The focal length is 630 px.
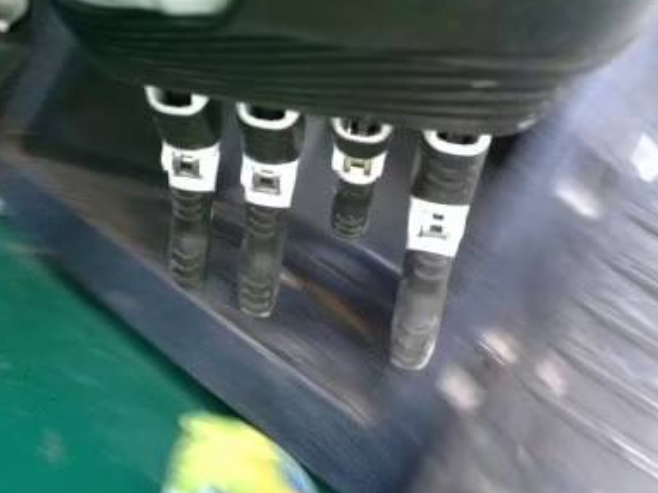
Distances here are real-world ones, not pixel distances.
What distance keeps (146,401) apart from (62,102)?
21.9 cm

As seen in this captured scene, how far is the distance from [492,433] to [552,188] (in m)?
0.095

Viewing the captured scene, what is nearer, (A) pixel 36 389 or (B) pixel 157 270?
(A) pixel 36 389

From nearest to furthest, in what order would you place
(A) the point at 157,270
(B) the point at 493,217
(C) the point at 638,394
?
(C) the point at 638,394 → (B) the point at 493,217 → (A) the point at 157,270

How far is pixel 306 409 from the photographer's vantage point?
27.2 cm

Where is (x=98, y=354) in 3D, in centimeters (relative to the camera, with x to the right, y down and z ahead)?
(-11.5, 5.5, 29.9)

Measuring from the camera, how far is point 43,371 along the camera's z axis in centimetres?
26.0

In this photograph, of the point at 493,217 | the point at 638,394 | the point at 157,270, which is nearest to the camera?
the point at 638,394

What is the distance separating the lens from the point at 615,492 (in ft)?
0.616

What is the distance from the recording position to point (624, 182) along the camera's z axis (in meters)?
0.212

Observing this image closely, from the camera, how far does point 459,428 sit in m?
0.232

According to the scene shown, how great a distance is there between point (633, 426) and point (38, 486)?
7.96 inches

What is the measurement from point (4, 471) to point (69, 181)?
0.740 feet

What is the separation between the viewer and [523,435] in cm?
20.3

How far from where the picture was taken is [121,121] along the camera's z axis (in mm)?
444

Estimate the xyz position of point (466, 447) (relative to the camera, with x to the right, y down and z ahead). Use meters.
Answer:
(0.050, 0.072, 0.217)

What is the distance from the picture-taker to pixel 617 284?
0.660 feet

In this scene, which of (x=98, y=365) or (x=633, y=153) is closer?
(x=633, y=153)

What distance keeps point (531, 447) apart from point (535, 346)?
1.40 inches

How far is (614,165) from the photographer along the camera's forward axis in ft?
0.719

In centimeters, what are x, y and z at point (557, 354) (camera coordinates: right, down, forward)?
(7.8, 3.7, 20.4)

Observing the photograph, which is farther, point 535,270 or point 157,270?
point 157,270

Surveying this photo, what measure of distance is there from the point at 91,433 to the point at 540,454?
0.564 feet
